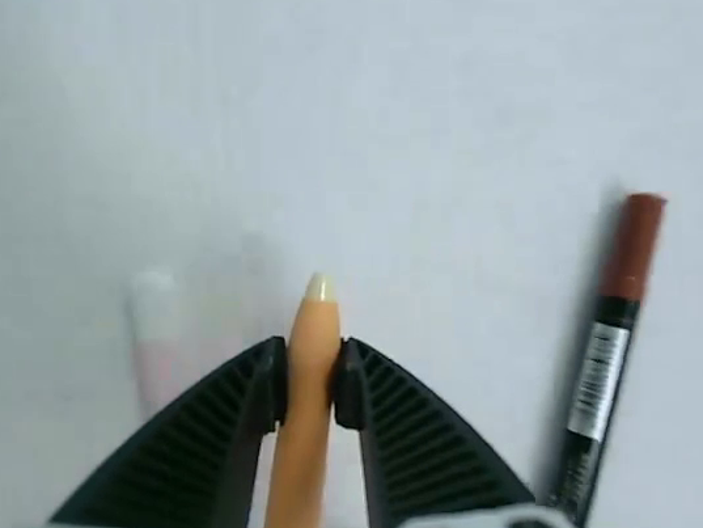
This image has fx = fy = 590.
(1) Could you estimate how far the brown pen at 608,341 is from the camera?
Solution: 15.9 cm
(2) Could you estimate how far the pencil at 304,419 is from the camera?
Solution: 13.1 cm
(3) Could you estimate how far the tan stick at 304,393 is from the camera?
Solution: 13.1 cm
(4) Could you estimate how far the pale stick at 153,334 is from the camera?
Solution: 15.1 cm
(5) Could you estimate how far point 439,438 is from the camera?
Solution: 9.8 cm
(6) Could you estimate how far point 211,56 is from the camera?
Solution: 14.8 cm
